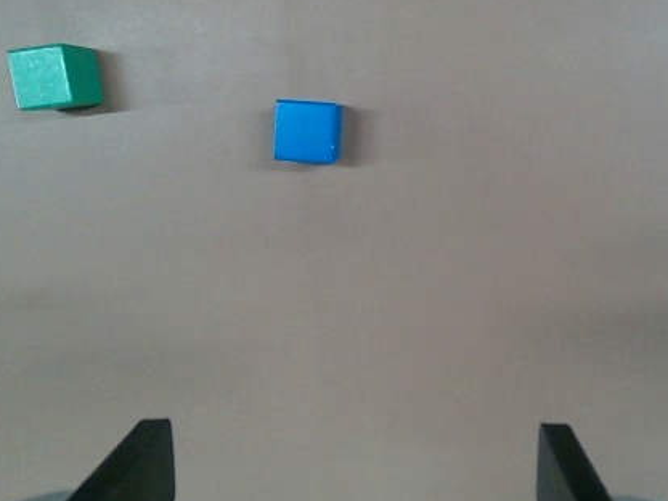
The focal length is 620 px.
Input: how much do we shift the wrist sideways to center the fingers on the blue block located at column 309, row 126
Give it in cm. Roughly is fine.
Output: I'd say 6 cm left.
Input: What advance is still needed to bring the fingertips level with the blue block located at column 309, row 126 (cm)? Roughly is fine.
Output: About 35 cm, forward only.
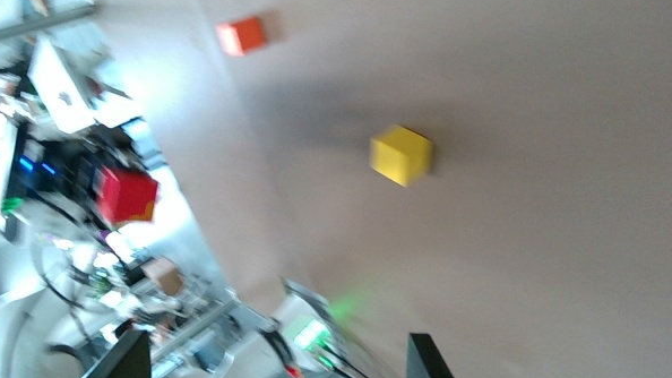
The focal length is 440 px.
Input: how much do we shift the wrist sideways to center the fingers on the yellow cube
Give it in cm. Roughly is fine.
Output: I'd say 12 cm right.
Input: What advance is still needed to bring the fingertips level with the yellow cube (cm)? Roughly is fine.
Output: About 37 cm, forward only.
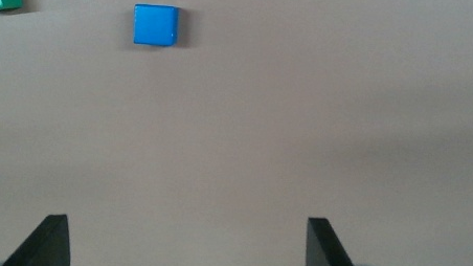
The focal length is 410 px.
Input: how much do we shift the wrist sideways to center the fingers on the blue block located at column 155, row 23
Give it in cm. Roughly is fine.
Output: I'd say 7 cm left.
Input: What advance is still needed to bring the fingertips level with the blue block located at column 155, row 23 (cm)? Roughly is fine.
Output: About 35 cm, forward only.
